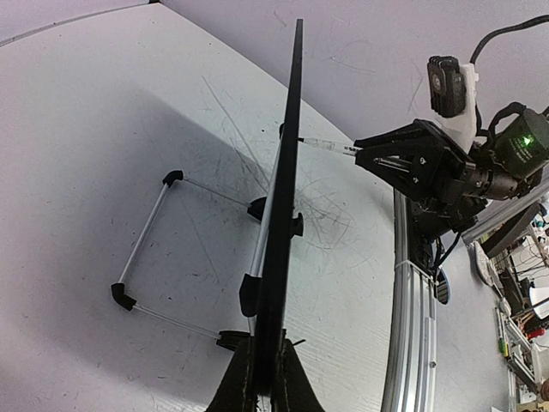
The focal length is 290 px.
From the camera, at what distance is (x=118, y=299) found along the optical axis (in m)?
0.209

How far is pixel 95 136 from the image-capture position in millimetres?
282

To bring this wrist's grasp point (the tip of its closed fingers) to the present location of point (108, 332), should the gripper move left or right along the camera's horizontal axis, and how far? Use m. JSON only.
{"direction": "left", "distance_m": 0.127}

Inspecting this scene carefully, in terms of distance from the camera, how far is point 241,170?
1.249ft

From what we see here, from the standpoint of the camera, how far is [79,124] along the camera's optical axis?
27.8 cm

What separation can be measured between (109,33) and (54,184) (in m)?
0.321

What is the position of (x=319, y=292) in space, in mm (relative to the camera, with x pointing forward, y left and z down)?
(336, -63, 110)

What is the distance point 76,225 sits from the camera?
0.734ft

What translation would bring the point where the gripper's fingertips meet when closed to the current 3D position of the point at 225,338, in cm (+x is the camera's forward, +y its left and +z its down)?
(14.7, 3.8, 7.2)

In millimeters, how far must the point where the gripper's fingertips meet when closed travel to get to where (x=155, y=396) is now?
162

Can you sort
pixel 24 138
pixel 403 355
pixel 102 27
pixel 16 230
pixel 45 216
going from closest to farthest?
pixel 16 230
pixel 45 216
pixel 24 138
pixel 403 355
pixel 102 27

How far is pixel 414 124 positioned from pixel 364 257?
8.79 inches

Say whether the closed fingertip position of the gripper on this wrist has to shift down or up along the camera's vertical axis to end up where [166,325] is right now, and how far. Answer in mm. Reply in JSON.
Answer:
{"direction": "down", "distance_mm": 55}

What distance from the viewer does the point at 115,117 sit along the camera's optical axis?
31.3cm

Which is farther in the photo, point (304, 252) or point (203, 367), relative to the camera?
point (304, 252)

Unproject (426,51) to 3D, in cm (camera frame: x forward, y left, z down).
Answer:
(49.1, -33.1, -31.0)

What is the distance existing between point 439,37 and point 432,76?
38.0 cm

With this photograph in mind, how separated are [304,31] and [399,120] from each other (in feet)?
0.950

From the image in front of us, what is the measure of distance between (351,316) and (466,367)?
1.116 ft

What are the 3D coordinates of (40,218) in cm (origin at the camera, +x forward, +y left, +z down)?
(20.5, 20.1, 1.6)

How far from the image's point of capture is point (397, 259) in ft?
1.538

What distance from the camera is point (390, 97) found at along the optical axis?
579mm

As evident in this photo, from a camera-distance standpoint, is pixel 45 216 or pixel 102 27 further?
pixel 102 27

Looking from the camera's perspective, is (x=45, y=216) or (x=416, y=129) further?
(x=416, y=129)

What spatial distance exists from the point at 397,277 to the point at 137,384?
409 mm

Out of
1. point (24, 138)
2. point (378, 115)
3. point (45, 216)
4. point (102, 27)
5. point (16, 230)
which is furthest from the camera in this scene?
point (378, 115)

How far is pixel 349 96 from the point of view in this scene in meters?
0.611
